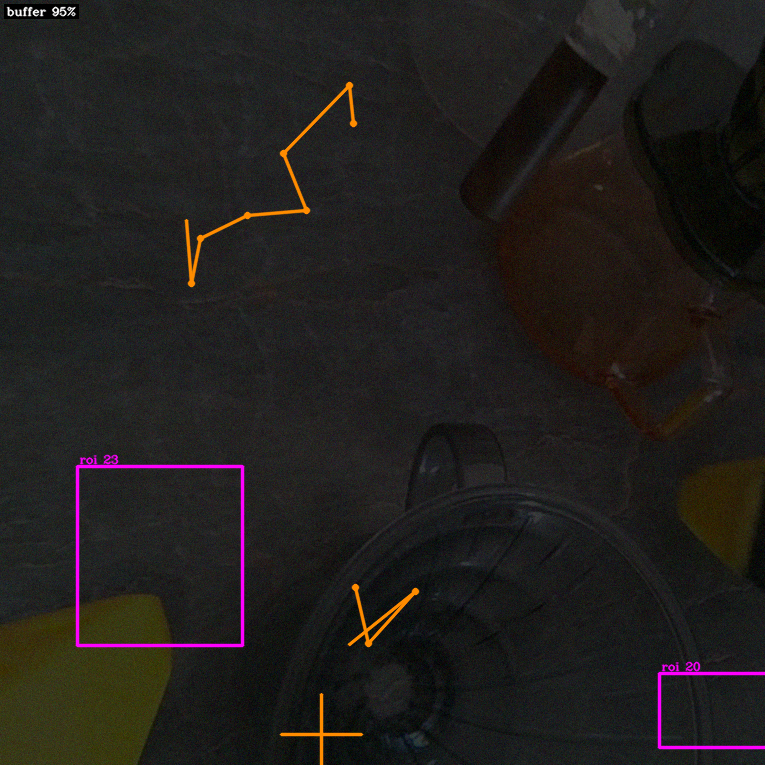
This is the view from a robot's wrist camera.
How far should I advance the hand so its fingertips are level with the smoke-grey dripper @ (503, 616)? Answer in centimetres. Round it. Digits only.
7

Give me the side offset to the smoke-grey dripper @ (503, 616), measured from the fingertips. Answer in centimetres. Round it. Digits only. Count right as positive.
1

